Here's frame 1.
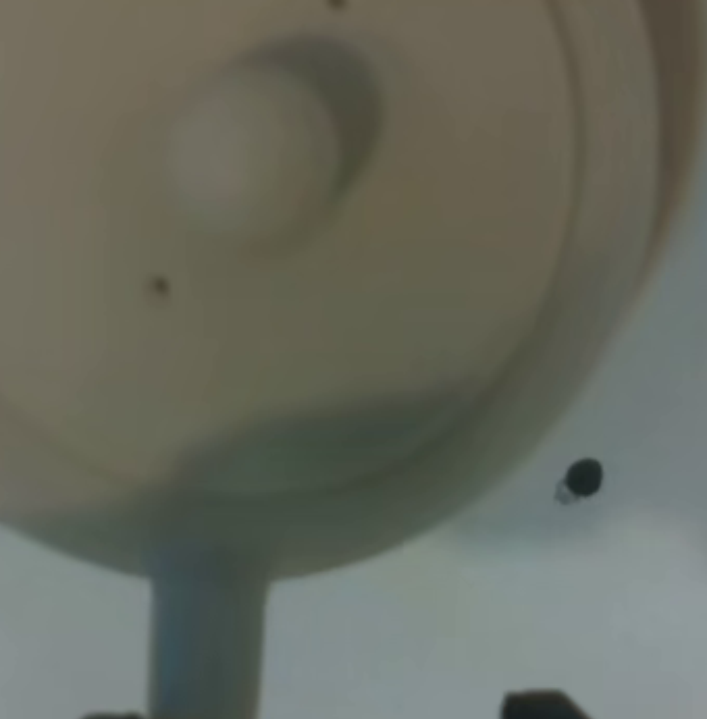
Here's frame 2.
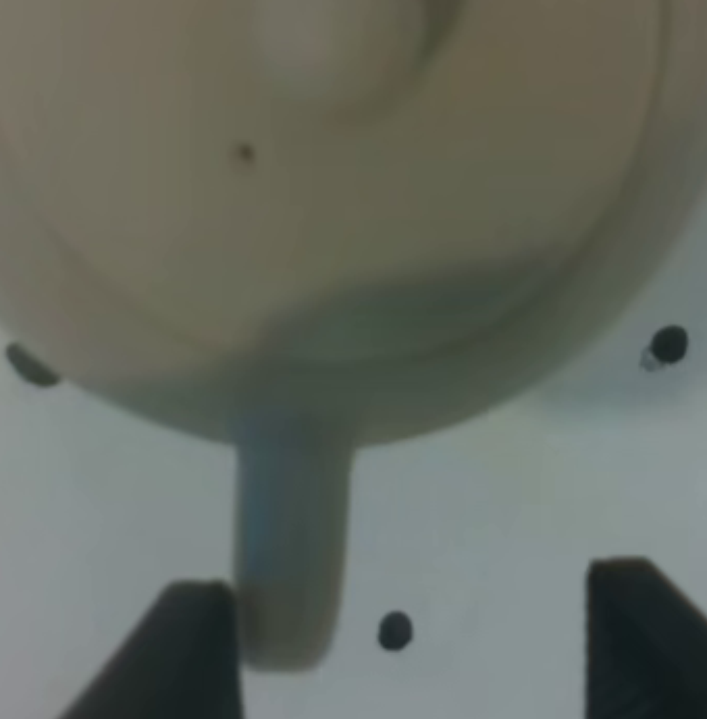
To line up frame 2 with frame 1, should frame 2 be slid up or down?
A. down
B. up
A. down

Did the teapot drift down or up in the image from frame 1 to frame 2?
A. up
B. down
A. up

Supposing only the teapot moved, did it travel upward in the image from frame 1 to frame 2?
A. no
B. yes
B. yes

